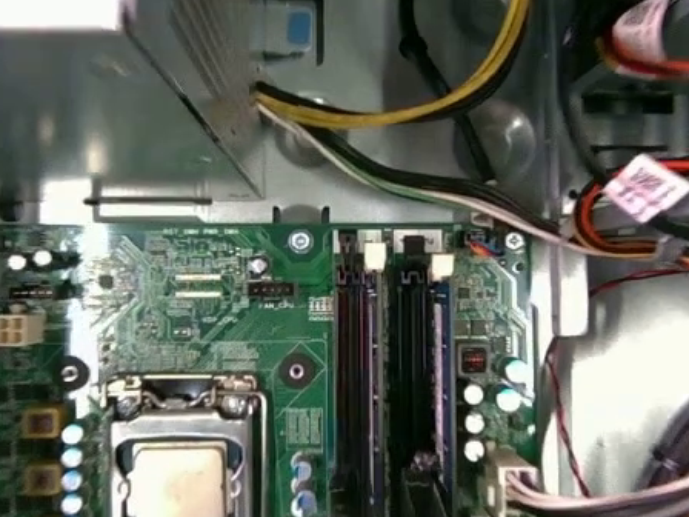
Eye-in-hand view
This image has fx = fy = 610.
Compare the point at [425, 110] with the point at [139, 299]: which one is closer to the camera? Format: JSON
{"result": "point at [425, 110]"}

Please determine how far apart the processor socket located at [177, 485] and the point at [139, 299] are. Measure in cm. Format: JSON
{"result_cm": 6.2}

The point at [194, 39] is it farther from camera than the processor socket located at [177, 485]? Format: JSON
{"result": false}

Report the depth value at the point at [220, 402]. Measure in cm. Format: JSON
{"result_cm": 20.2}

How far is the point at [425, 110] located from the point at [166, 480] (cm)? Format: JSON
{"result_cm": 14.2}

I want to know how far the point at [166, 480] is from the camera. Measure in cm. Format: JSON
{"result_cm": 19.7}

